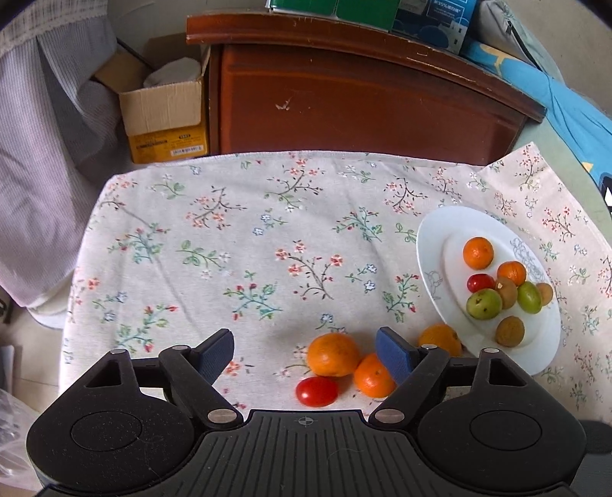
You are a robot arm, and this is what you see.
### How broad is the orange at (333,354)? Tell me briefly.
Probably around 35 mm.

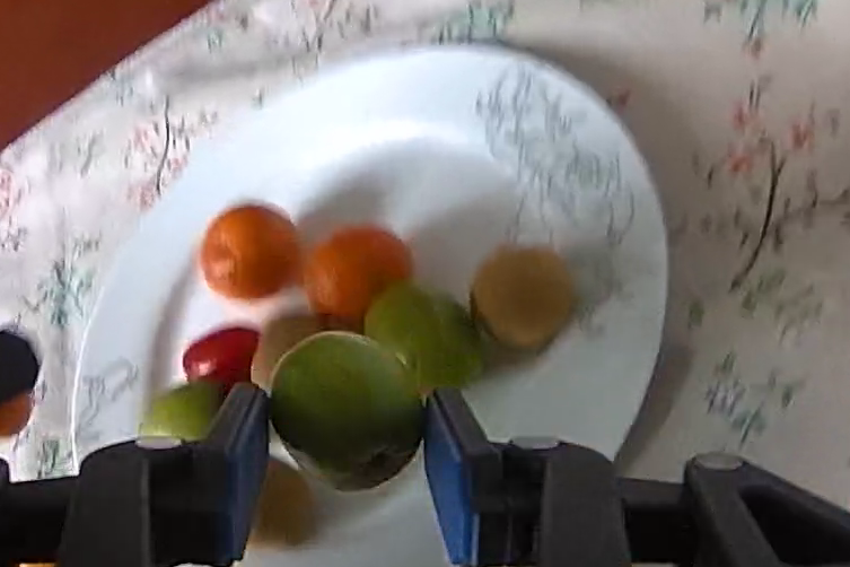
### How broad is the brownish round fruit at (520,294)? Tell me briefly.
Probably around 27 mm.

